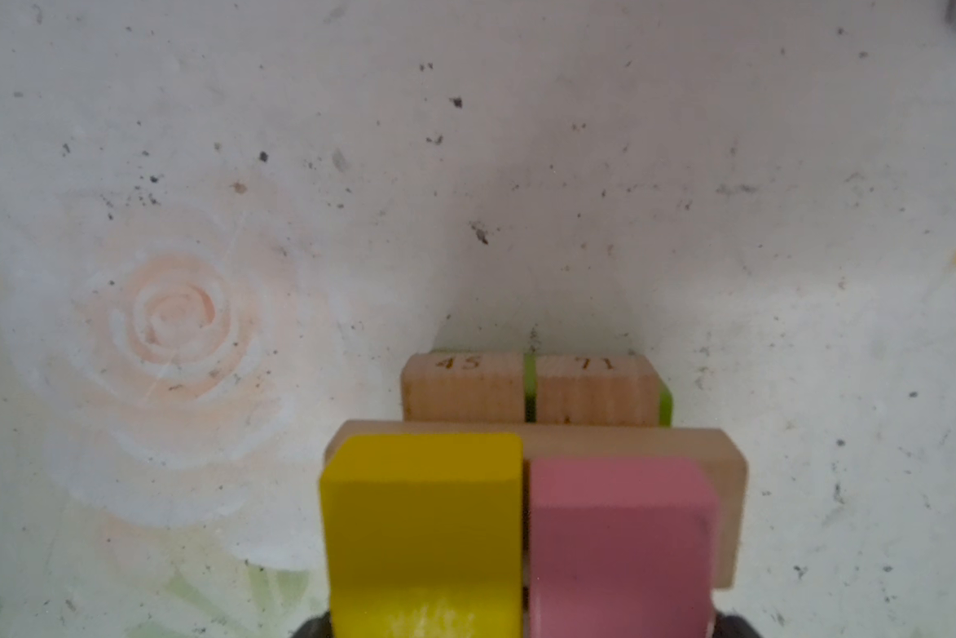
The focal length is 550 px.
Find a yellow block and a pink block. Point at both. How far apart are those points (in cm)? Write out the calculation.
Yellow block: at (425, 581), depth: about 8.3 cm
Pink block: at (616, 597), depth: about 8.4 cm
Gap in the image plane: about 2.9 cm
Depth gap = 8.4 - 8.3 = 0.1 cm
Straight-line distance = sqrt(gap in the image plane^2 + depth gap^2) = sqrt(2.9^2 + 0.1^2) = 2.9 cm
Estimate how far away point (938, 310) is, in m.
0.148
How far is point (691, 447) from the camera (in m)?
0.099
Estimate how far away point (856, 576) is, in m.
0.168
